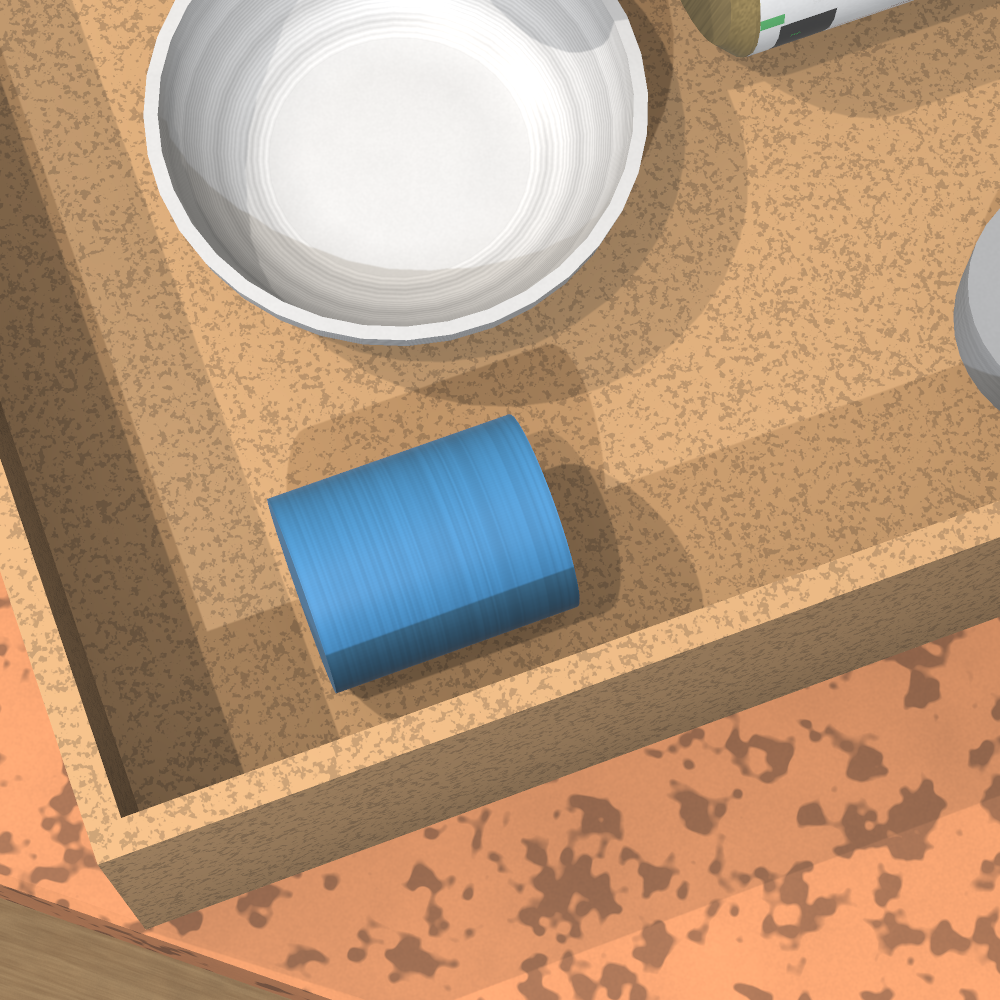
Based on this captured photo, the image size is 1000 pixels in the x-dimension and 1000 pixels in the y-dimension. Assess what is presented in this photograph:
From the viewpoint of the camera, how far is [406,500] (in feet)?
1.812

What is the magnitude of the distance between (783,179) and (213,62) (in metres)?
0.128

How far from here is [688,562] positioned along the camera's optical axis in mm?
592

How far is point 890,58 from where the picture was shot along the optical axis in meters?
0.627

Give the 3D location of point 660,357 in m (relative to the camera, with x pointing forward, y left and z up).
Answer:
(0.605, -0.035, 0.031)

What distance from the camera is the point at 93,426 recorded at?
600 mm

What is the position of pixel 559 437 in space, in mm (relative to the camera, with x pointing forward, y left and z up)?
(600, -13, 13)

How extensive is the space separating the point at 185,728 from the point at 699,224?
0.157 m

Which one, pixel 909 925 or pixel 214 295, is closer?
pixel 909 925

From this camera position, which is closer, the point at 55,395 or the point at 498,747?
the point at 498,747

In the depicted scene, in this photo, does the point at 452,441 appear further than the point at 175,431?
No

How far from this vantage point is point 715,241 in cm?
61.4

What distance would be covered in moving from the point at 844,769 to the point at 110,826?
0.163 meters

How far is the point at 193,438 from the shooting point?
59.9 cm

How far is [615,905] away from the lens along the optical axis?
0.573 m

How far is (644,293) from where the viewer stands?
0.610m

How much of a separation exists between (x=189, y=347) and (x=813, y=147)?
0.145 m
